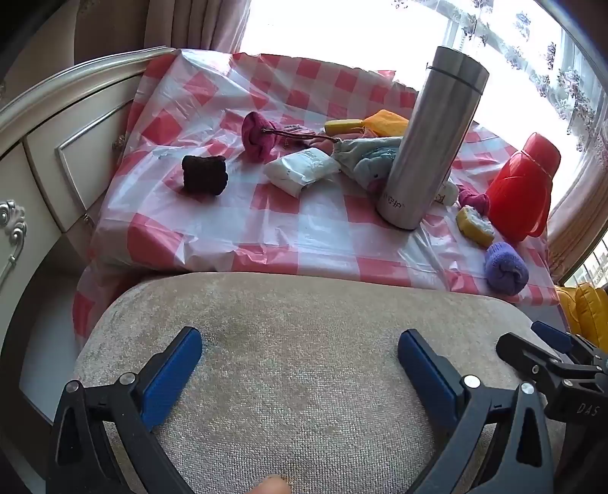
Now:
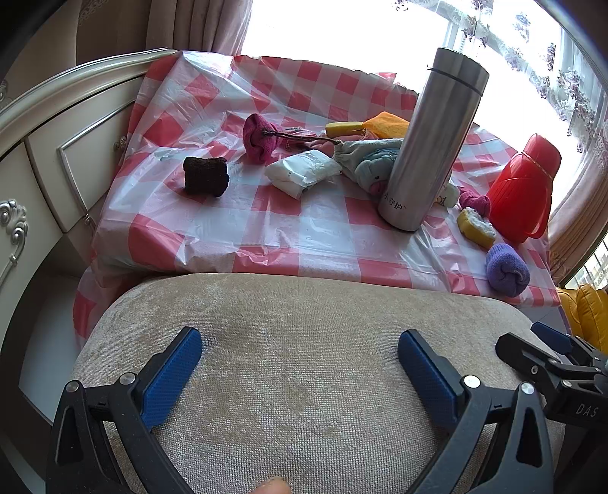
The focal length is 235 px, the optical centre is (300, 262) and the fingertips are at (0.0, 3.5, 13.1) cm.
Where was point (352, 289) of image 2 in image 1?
[351, 288]
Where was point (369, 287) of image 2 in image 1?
[368, 286]
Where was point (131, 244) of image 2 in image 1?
[130, 243]
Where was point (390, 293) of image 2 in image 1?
[389, 292]
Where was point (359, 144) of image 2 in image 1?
[358, 142]
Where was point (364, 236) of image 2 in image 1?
[363, 235]
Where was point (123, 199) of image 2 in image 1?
[122, 198]
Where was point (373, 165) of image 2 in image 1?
[372, 163]
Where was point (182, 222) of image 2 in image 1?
[181, 221]
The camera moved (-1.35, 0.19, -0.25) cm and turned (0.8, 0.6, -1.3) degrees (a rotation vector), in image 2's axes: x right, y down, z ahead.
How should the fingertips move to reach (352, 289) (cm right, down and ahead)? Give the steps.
In image 1: (351, 288)
Lens distortion: small
Without the rotation = (351, 288) rotated by (-0.8, -0.6, 1.3) degrees = (348, 292)
Disparity in x = 348 − 352 = -4 px, too small to triangulate
Depth by eye ≈ 15.7 cm
Right of the camera ≈ 3.6 cm
Down from the camera ≈ 1.9 cm
From the fingertips = (right, down, depth) − fingertips = (3.6, 1.9, 15.7) − (0.0, 3.5, 13.1) = (3.6, -1.6, 2.6) cm
Would closing now pinch that exact spot? no
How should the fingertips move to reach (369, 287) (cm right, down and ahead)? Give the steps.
In image 1: (368, 286)
Lens distortion: too large to triangulate
Depth by eye ≈ 16.4 cm
Right of the camera ≈ 5.0 cm
Down from the camera ≈ 1.9 cm
From the fingertips = (right, down, depth) − fingertips = (5.0, 1.9, 16.4) − (0.0, 3.5, 13.1) = (5.0, -1.6, 3.3) cm
Would closing now pinch that exact spot? no
